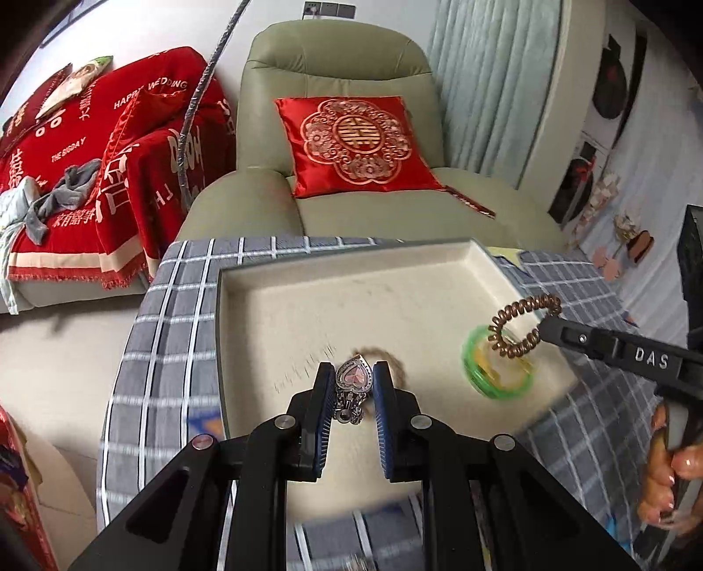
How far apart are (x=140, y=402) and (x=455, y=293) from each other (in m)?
0.33

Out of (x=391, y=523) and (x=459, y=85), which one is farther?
(x=459, y=85)

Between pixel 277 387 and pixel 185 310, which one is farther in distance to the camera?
pixel 185 310

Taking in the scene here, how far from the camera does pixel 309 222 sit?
55.1 centimetres

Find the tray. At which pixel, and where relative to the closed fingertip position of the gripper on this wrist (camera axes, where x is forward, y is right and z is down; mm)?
(246,281), offset (110, -101, -52)

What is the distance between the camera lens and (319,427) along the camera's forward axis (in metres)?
0.08

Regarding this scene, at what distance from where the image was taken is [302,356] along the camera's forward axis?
21.0cm

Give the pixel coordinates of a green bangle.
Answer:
[479, 378]

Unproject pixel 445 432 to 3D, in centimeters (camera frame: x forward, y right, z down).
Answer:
(7.1, 2.7, 3.9)

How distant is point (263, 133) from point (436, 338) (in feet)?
2.69

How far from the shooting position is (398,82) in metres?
0.76

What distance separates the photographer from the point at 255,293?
0.25m

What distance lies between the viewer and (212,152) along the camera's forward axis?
86.7cm

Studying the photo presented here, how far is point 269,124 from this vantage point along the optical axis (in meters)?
0.69

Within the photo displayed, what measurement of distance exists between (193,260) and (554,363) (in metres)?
0.41

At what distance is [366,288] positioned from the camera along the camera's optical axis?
271 millimetres

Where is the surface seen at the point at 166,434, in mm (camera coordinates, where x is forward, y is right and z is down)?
(149, -141, 101)

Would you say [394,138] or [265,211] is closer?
[265,211]

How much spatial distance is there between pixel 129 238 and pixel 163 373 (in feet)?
1.89

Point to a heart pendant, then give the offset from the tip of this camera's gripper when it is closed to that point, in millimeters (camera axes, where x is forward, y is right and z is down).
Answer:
(354,379), offset (-8, 0, 2)
